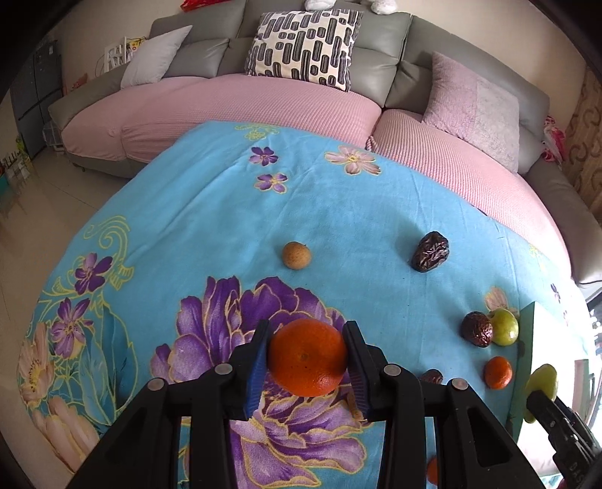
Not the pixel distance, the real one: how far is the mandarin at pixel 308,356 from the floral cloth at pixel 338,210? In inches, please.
about 7.9 inches

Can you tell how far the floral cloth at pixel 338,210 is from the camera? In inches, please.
about 10.3 inches

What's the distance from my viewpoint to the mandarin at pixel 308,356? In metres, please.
about 0.093 metres

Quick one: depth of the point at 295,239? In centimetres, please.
about 23.0 centimetres

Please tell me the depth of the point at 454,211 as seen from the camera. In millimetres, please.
about 304 millimetres

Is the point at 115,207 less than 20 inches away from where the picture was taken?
yes

